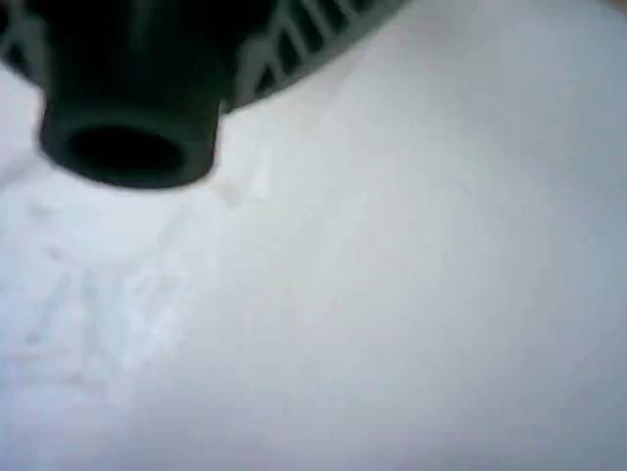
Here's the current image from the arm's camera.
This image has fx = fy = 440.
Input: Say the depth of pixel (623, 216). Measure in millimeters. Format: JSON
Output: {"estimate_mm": 202}
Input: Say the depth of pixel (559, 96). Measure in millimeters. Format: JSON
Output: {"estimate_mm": 182}
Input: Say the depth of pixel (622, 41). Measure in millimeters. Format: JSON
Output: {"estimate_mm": 173}
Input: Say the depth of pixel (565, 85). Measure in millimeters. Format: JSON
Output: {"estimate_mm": 181}
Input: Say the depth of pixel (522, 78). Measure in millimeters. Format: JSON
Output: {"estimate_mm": 180}
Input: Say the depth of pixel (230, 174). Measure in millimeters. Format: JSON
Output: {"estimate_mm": 200}
